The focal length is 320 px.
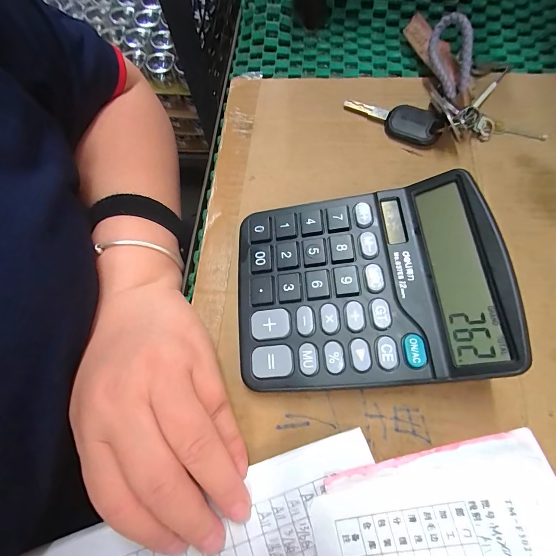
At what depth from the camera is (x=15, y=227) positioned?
0.15 metres

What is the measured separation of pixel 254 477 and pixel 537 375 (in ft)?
0.56

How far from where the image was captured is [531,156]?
0.24m

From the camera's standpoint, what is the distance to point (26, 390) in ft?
0.45

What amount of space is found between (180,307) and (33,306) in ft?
0.23

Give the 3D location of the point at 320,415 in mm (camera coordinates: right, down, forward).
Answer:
(24, 79, 181)

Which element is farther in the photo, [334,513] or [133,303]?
[133,303]

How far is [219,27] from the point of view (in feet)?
3.13

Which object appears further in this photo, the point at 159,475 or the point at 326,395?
the point at 326,395

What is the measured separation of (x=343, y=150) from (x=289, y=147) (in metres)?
0.04

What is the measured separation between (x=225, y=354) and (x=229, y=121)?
0.19 metres

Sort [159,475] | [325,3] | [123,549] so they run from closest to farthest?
1. [159,475]
2. [123,549]
3. [325,3]

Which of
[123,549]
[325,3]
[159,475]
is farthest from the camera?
[325,3]

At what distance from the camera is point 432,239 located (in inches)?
8.25

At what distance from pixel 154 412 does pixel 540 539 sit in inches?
6.74

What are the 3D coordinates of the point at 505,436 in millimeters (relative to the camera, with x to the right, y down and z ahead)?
(108, 75, 150)

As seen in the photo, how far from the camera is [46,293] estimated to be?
15.2 centimetres

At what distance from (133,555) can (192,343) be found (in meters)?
0.11

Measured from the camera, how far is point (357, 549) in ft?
0.48

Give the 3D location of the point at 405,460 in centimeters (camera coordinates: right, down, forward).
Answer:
(6.3, 9.1, 15.7)

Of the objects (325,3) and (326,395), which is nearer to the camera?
(326,395)

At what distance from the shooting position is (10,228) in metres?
0.14

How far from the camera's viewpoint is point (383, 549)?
0.14m
